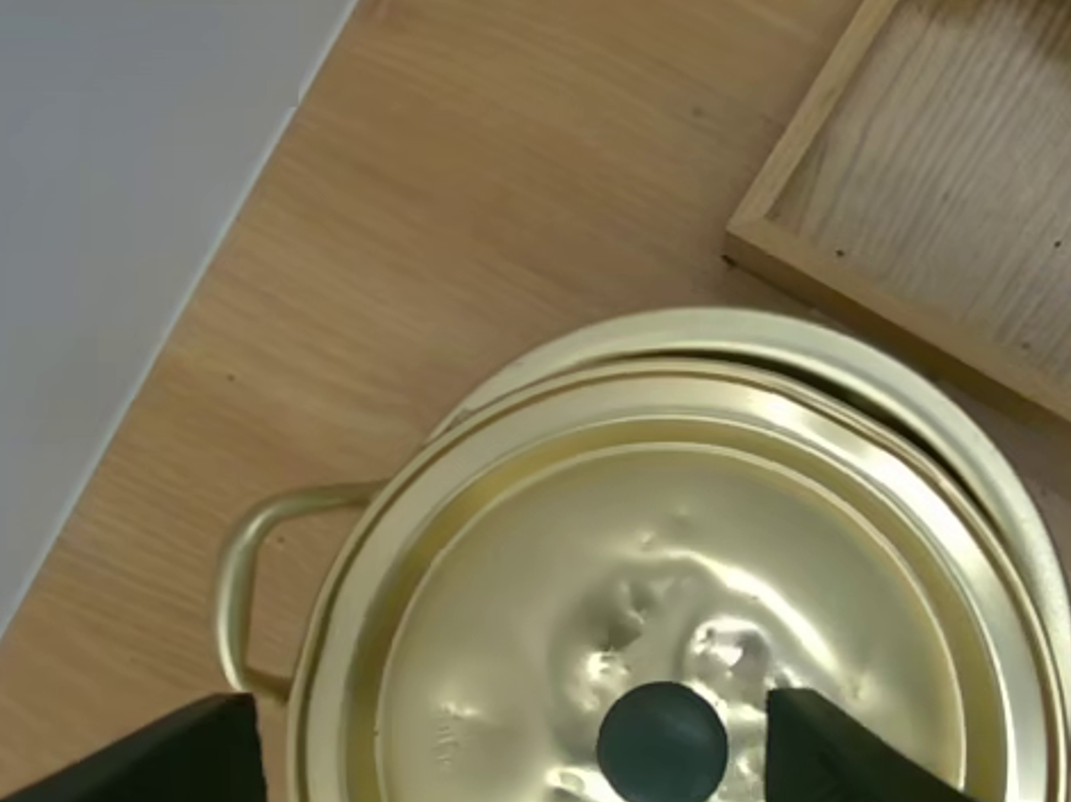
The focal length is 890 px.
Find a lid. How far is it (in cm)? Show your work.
Pixel: (648, 543)
Edge pixels: (297, 709), (1053, 703)
Apparent span = sqrt((1053 - 297)^2 + (709 - 703)^2) = 756 px
True span ≈ 16.8 cm
Distance = focal length * true span / apparent span = 890 * 16.8 / 756 = 19.8 cm
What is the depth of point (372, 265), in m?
0.285
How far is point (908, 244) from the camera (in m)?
0.257
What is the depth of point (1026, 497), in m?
0.191
